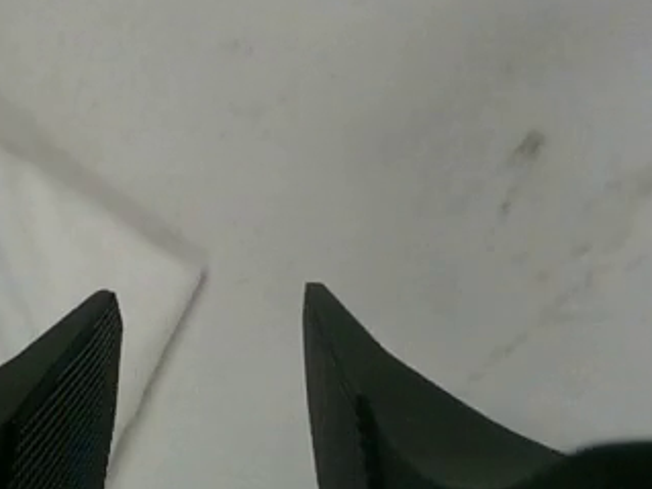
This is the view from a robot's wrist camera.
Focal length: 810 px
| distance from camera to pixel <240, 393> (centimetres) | 27.6 |
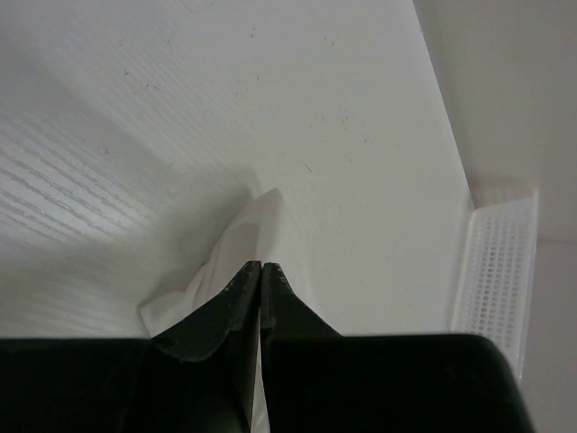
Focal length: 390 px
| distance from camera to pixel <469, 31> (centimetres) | 47.9 |
